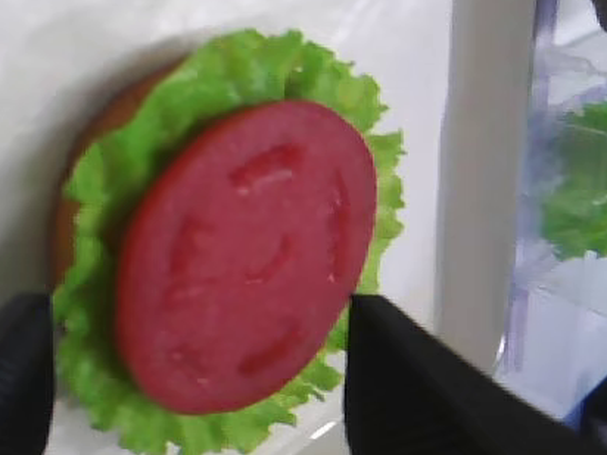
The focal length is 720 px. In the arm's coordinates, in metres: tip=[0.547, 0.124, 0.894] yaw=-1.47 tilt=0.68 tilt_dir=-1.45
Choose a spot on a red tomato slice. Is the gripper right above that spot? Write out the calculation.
Red tomato slice: at (242, 249)
Going straight down, the gripper lands at: (67, 253)
Gap right in the picture ~ 0.040 m
Gap up in the picture ~ -0.008 m
Picture right, in the arm's axes = (cos(yaw), sin(yaw)) = (cos(-1.47), sin(-1.47)) = (0.101, -0.995)
Picture up, in the arm's axes = (-sin(yaw), cos(yaw)) = (0.995, 0.101)
Move = gap right * picture right + gap up * picture up = 0.040 * (0.101, -0.995) + (-0.008) * (0.995, 0.101) = (-0.004, -0.041) m
Goal = tip + move = (0.547, 0.124) + (-0.004, -0.041) = (0.543, 0.083) m
Distance to move = sqrt((-0.004)**2 + (-0.041)**2) = 0.041 m
Lined up (within 0.02 m)? 0.041 >= 0.02, so no
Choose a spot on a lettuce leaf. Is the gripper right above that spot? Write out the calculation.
Lettuce leaf: at (117, 348)
Going straight down, the gripper lands at: (67, 253)
Gap right in the picture ~ 0.010 m
Gap up in the picture ~ -0.027 m
Picture right, in the arm's axes = (cos(yaw), sin(yaw)) = (cos(-1.47), sin(-1.47)) = (0.101, -0.995)
Picture up, in the arm's axes = (-sin(yaw), cos(yaw)) = (0.995, 0.101)
Move = gap right * picture right + gap up * picture up = 0.010 * (0.101, -0.995) + (-0.027) * (0.995, 0.101) = (-0.026, -0.013) m
Goal = tip + move = (0.547, 0.124) + (-0.026, -0.013) = (0.521, 0.111) m
Distance to move = sqrt((-0.026)**2 + (-0.013)**2) = 0.029 m
Lined up (within 0.02 m)? 0.029 >= 0.02, so no
